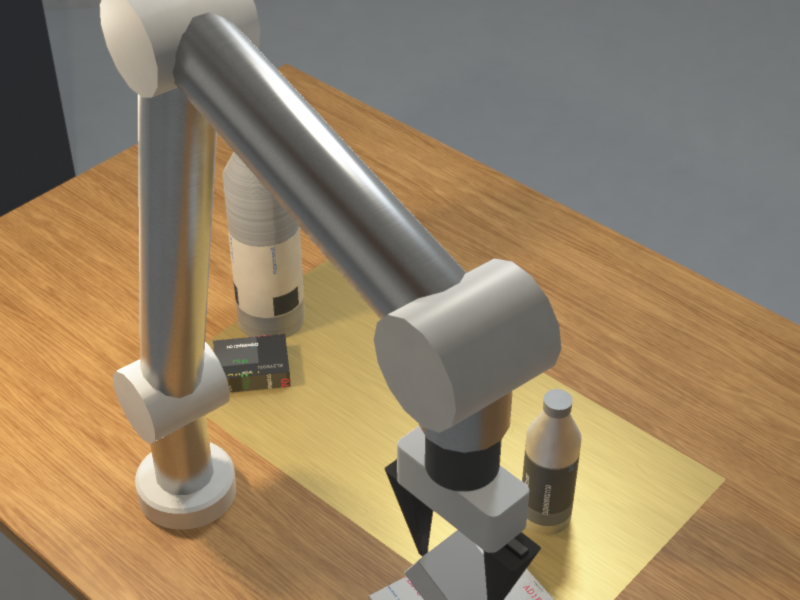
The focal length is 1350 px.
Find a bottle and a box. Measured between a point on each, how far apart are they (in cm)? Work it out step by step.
Bottle: pixel (262, 256), depth ~ 163.6 cm
Box: pixel (254, 362), depth ~ 166.0 cm
Gap in the image plane ~ 13.0 cm
Depth gap = 166.0 - 163.6 = 2.4 cm
Distance = sqrt(gap in the image plane**2 + depth gap**2) = sqrt(13.0**2 + 2.4**2) = 13.2 cm
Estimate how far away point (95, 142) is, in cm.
341.7
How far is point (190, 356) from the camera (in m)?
1.338
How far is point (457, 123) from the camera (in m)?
3.486
